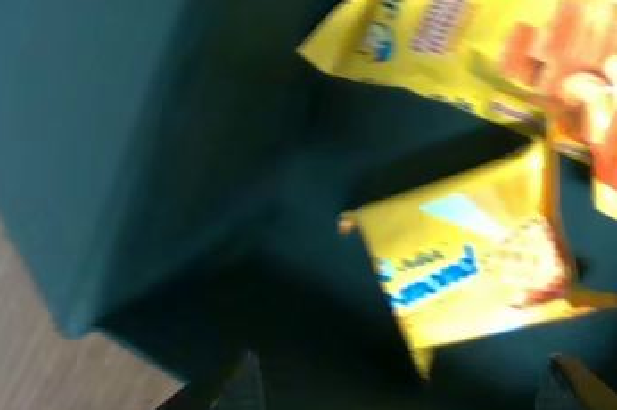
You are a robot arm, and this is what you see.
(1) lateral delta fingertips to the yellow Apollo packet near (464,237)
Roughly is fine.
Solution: The side offset from the fingertips to the yellow Apollo packet near (464,237) works out to 2 centimeters right.
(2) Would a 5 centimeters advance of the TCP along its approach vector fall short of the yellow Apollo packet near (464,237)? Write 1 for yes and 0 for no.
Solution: 1
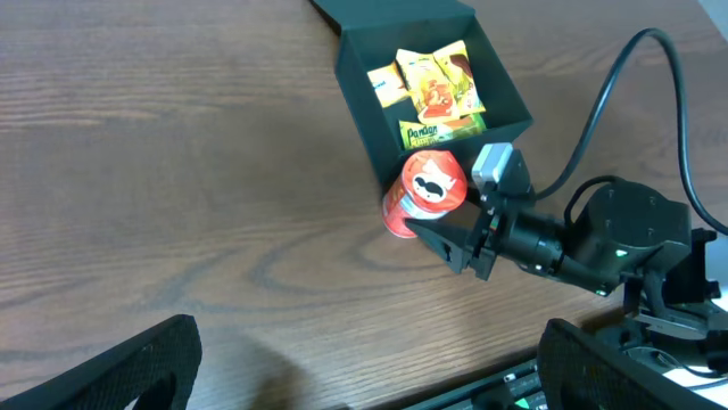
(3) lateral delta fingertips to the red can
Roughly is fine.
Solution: The side offset from the fingertips to the red can works out to 6 centimeters right.
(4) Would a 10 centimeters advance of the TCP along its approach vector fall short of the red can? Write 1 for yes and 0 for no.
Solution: 1
